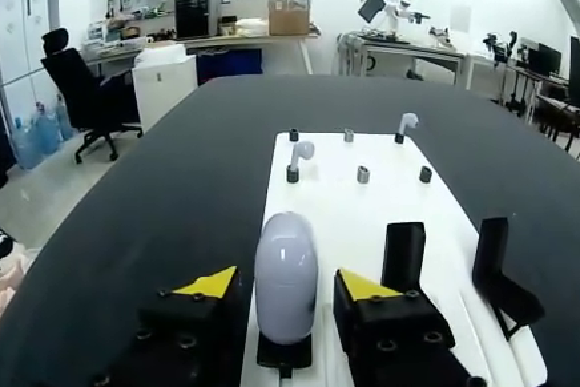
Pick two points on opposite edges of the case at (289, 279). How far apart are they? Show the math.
Physical span ≈ 2.2 cm
Edges: (254, 279), (317, 279)
Span in pixels = 317 − 254 = 63 px
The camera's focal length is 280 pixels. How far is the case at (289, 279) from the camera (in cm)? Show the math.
Distance = focal length × physical span / span in pixels = 280 × 2.2 / 63 = 9.8 cm
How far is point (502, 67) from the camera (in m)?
2.215
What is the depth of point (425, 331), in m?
0.066
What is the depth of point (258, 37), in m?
2.220
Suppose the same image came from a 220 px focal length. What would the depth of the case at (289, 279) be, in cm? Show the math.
Distance = focal length × physical span / span in pixels = 220 × 2.2 / 63 = 7.7 cm
